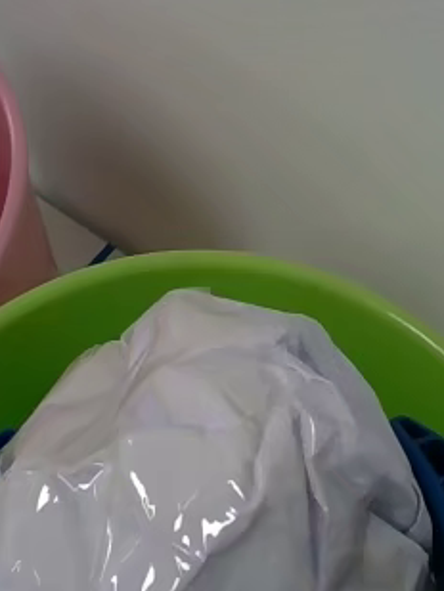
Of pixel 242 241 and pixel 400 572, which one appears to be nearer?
pixel 400 572

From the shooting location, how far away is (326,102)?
10.70 inches

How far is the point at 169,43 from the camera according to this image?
298 mm

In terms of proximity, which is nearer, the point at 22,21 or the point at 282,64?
the point at 282,64

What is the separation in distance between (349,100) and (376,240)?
0.07 m

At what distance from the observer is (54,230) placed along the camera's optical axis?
1.509 ft

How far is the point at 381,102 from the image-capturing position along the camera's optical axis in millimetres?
256

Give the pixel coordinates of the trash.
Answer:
[201,549]

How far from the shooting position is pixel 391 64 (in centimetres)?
24.2

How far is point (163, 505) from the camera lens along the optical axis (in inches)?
3.70

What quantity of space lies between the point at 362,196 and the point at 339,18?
7.9 centimetres

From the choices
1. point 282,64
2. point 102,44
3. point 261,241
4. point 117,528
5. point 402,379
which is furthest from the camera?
point 261,241

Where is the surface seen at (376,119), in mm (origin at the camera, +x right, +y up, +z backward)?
(54, 63, -263)

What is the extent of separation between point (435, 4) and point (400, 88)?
36mm

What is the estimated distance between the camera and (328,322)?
0.20m

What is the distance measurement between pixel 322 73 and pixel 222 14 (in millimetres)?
43

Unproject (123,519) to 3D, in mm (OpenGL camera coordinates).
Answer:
(-12, -27, -94)

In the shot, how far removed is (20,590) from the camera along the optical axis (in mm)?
94
